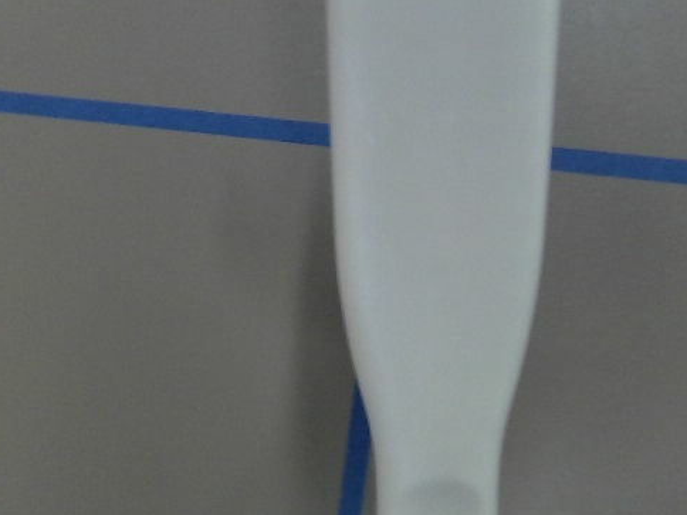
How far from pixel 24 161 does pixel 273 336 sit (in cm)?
14.2

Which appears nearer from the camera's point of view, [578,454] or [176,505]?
[578,454]

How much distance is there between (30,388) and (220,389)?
0.091 meters

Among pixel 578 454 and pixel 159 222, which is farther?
pixel 159 222

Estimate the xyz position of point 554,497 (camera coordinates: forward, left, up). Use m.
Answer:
(0.272, -0.089, -0.102)

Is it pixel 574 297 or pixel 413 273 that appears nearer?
pixel 413 273

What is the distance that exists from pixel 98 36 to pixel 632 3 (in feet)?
0.768

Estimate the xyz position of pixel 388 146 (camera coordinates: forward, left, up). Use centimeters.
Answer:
(13.1, -0.9, 2.2)

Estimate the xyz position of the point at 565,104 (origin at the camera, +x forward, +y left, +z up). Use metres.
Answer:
(0.275, -0.093, 0.064)

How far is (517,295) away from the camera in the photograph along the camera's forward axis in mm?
130

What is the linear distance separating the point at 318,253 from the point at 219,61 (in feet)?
0.316

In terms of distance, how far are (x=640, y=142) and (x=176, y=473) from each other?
248 mm

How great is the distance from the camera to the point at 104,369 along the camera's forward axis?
0.303 m

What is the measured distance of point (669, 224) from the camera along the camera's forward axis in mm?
267

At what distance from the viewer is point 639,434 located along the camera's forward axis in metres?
0.267

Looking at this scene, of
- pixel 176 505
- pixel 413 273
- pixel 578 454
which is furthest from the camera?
pixel 176 505

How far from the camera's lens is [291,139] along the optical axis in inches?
11.46

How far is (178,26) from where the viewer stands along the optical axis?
0.301 m

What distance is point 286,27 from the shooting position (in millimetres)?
294

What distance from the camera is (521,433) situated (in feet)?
0.900

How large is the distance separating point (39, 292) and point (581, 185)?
24.7 centimetres

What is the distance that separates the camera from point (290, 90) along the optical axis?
0.293m

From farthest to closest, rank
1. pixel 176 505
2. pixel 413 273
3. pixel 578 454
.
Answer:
pixel 176 505, pixel 578 454, pixel 413 273
